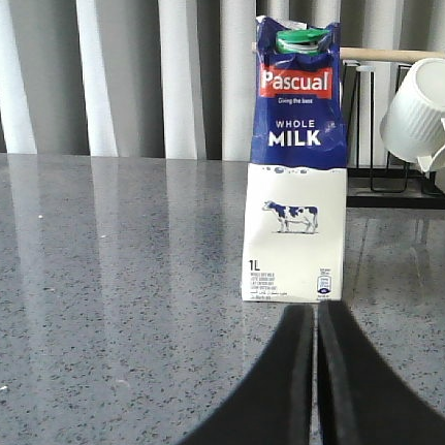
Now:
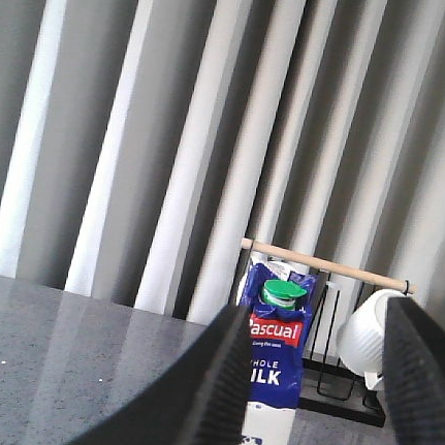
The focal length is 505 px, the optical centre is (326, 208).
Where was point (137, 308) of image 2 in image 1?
[169, 157]
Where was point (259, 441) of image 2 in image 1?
[314, 210]
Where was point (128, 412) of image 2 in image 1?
on the gripper
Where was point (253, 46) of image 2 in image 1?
out of view
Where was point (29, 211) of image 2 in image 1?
[23, 77]
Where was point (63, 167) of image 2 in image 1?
[41, 21]
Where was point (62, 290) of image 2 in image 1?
[88, 155]
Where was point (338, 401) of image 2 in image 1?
[394, 193]
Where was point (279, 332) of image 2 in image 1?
[307, 86]
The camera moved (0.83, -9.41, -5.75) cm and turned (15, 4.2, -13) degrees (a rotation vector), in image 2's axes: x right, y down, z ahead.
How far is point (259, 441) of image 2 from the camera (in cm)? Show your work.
Match in image 1: (314, 210)
Lens distortion: small
Corrected for the turn = (314, 210) rotated by (-15, -4.2, 13) degrees = (260, 337)
Parallax in y = 337 - 441 = -104 px
Pixels from centre = 337 - 208 = 129 px
Depth = (focal length × move down - pixels from centre × move ahead) / parallax = (505 × (-9.41) - 129 × (-5.75)) / (-104) = (-4752.05 - (-741.75)) / (-104) = -4010.3 / (-104) = 38.6 cm
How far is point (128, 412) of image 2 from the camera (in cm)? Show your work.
Match in image 1: it moves with the camera, so can't triangulate
Depth ≈ 7.3 cm
